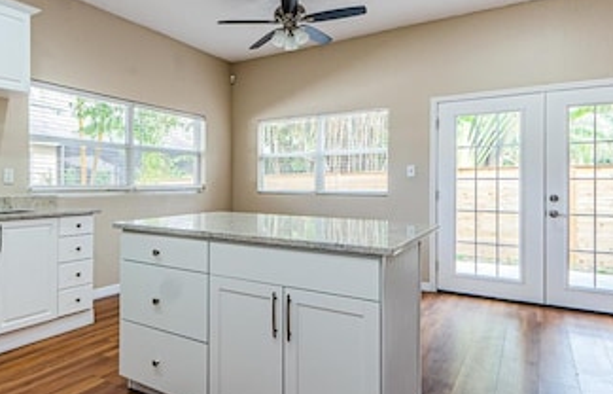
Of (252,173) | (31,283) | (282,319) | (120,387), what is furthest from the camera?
(252,173)

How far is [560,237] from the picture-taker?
14.6ft

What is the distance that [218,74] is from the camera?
229 inches

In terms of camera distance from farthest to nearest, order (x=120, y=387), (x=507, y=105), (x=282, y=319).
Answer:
(x=507, y=105) → (x=120, y=387) → (x=282, y=319)

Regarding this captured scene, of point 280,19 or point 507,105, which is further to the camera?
point 507,105

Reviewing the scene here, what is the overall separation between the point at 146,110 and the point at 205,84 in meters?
1.08

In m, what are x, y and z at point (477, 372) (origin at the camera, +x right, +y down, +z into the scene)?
(0.98, 1.06, 2.94)

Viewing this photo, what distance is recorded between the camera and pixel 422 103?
4928 mm

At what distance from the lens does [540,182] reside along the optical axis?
177 inches

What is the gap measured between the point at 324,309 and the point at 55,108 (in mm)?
3309

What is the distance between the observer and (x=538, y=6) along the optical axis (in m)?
4.49

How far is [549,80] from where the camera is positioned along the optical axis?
4457mm

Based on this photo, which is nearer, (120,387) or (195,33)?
(120,387)

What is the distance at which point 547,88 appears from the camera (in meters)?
4.44

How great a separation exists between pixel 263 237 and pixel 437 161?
3.40 metres

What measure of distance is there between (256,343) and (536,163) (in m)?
3.56

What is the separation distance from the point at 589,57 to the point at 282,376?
13.2 ft

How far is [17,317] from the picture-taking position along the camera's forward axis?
2765 mm

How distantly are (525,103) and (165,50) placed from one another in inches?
147

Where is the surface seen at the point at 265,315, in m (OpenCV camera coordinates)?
(-0.19, 0.50, 1.89)

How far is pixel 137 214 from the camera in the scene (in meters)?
4.58

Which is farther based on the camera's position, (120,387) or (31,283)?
(31,283)

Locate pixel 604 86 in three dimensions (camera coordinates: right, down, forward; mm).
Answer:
(2449, -950, 4289)
